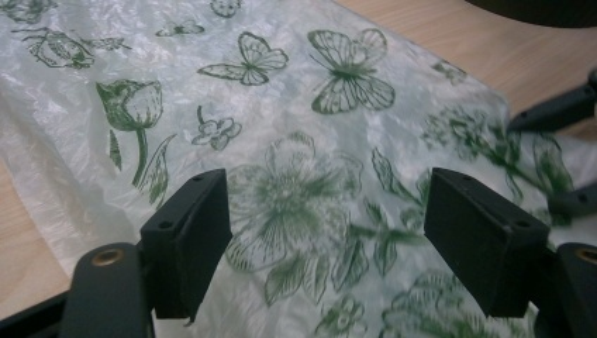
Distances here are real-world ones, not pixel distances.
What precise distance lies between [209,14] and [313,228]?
182mm

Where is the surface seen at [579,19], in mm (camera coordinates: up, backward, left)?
(126, -256, -237)

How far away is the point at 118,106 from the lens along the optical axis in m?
0.173

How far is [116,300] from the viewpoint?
0.175 ft

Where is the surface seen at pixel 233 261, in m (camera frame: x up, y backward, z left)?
(-0.040, -0.130, 0.028)

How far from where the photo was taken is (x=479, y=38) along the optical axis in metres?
0.241

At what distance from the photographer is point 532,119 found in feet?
0.551

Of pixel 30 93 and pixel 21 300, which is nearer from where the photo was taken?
pixel 21 300

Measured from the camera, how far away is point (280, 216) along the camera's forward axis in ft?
0.467

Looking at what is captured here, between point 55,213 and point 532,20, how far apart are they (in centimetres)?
36.5

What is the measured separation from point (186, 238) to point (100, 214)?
3.56 inches

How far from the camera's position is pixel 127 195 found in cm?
14.4

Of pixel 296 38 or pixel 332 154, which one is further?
pixel 296 38

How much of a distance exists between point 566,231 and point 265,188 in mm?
149

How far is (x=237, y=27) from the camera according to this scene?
0.740ft

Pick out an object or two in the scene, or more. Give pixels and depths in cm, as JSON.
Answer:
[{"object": "bag", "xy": [296, 141], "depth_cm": 16.9}]

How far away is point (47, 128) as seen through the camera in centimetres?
16.2

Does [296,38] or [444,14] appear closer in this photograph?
[296,38]
